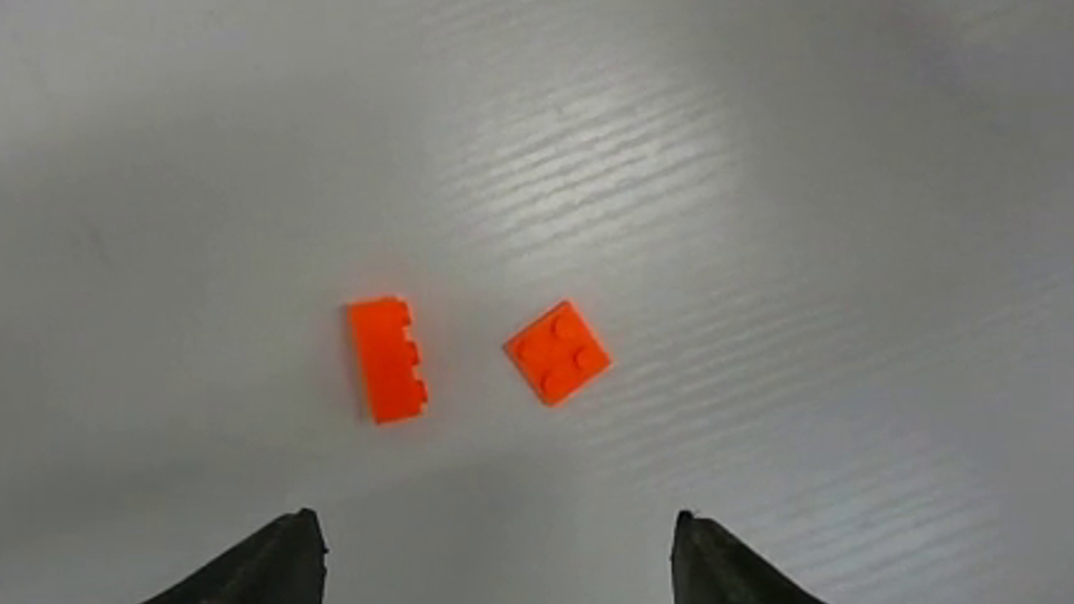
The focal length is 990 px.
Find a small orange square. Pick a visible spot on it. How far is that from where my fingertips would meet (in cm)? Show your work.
Where the fingertips would meet: at (492, 537), depth ≈ 14.9 cm
Small orange square: at (559, 356), depth ≈ 20.2 cm
Forward = object depth − fingertip depth = 20.2 − 14.9 = 5.3 cm
Right of the fingertips ≈ 1.1 cm
Down from the fingertips ≈ -3.0 cm
Total distance = √(forward² + right² + down²) = √(5.3² + 1.1² + (-3.0)²) = 6.2 cm
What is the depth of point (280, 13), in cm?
18.2
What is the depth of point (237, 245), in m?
0.190
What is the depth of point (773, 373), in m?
0.210
